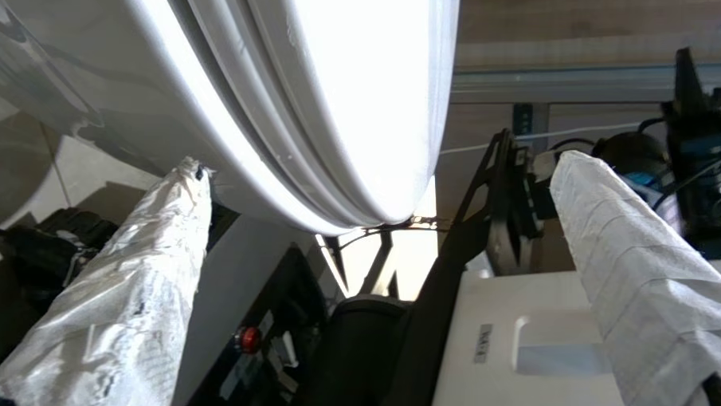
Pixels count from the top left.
### i need the depth for the spot at pixel 222,38
(Unit: cm)
around 14.3 cm

### Tell me how far into the scene the spot at pixel 654,59 sits, measured from the camera. (Unit: cm)
around 106.2 cm

### camera to the spot at pixel 603,9 distance pls
(Unit: cm)
around 138.4 cm

### Which one is farther, camera-wise: the spot at pixel 405,330 or the spot at pixel 380,29?
the spot at pixel 405,330

### Need depth of the spot at pixel 590,121 from the camera. (Unit: cm)
around 117.7 cm

### How far from the camera would you say the spot at pixel 658,175 is in cm?
around 57.5 cm

